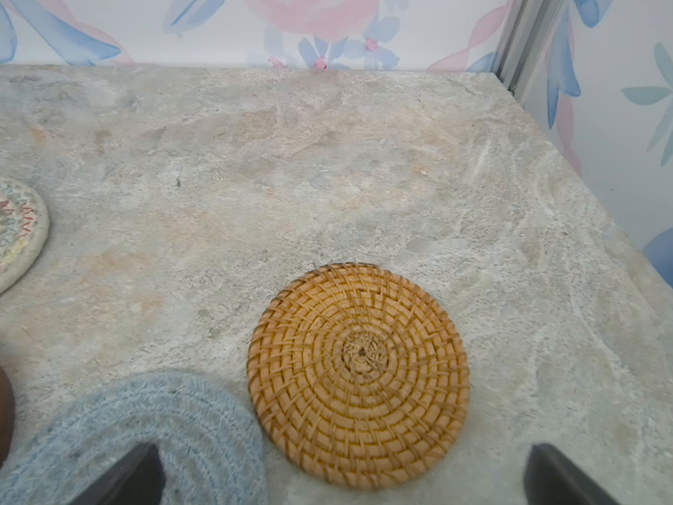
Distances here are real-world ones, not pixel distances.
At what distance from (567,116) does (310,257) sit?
32.2cm

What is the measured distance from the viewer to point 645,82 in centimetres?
30.3

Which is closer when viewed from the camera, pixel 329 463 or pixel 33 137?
pixel 329 463

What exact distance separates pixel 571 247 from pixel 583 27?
0.236 metres

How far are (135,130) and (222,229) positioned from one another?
12.4 centimetres

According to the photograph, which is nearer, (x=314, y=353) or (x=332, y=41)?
(x=314, y=353)

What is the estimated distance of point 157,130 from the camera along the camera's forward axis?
0.297m

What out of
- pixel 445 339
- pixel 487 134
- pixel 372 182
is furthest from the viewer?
pixel 487 134

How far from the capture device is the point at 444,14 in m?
0.406

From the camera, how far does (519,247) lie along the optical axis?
0.828 feet

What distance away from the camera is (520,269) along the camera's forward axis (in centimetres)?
24.0

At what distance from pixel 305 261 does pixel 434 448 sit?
0.378 ft

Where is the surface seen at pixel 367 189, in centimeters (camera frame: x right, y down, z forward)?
(2.1, -4.2, 27.4)

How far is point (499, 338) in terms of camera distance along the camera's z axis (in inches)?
8.22

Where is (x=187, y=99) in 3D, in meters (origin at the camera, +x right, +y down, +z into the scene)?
(-0.126, -0.122, 0.328)

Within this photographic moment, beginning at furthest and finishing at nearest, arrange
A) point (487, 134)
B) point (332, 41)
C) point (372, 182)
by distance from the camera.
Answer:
point (332, 41), point (487, 134), point (372, 182)

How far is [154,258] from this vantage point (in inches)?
8.75

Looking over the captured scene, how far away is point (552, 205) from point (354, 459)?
0.736 feet

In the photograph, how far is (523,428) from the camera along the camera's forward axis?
0.180m

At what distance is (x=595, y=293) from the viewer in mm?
233

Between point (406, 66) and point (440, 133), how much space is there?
0.151 m

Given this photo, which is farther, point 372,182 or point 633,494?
point 372,182

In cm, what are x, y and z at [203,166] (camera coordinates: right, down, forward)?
(-9.5, -5.8, 27.6)
